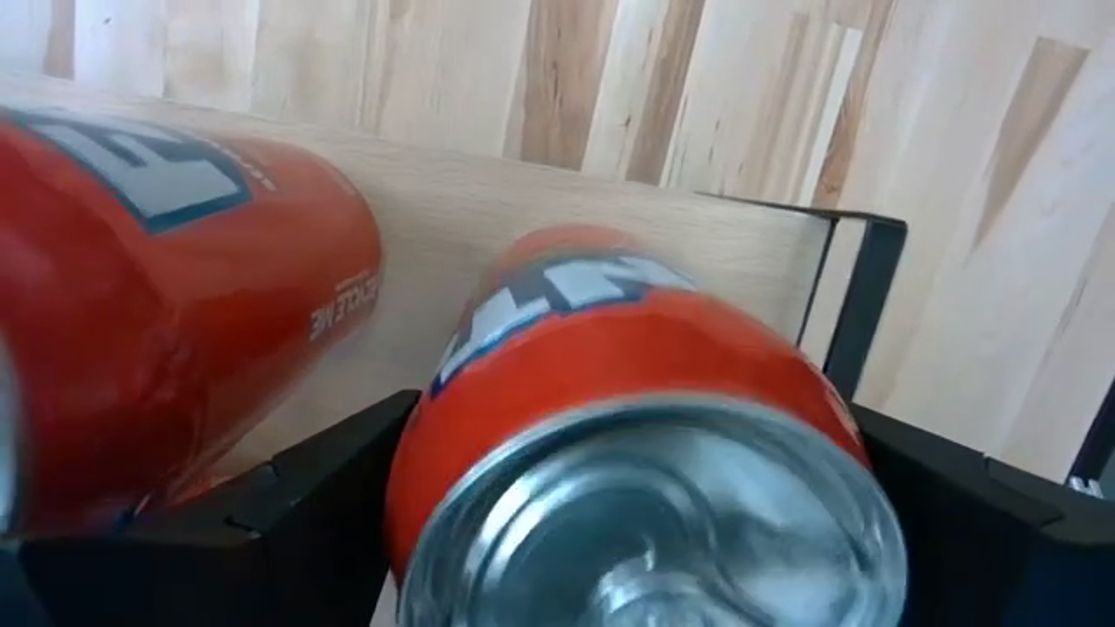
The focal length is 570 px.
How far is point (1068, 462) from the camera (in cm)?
37.2
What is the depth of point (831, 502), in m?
0.07
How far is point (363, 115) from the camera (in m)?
0.30
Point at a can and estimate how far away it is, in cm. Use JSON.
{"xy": [633, 486], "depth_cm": 6.5}
